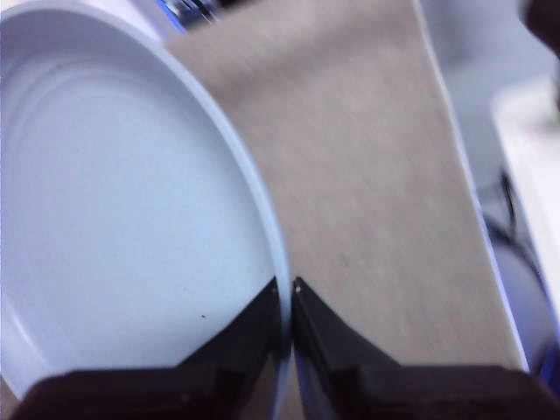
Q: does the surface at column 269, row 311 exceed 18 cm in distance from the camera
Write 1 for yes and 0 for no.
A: 0
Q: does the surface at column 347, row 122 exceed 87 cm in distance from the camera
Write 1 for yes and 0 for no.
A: 0
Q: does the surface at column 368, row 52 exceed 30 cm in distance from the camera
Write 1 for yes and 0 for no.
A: 1
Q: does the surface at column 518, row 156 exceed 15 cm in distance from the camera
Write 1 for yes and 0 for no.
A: 1
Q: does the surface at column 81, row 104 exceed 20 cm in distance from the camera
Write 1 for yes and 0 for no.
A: 0
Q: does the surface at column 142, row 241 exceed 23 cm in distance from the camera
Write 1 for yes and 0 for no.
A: 0
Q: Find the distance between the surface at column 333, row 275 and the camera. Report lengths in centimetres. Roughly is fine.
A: Around 39 cm
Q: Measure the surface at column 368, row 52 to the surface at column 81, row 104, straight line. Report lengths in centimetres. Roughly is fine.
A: Around 45 cm
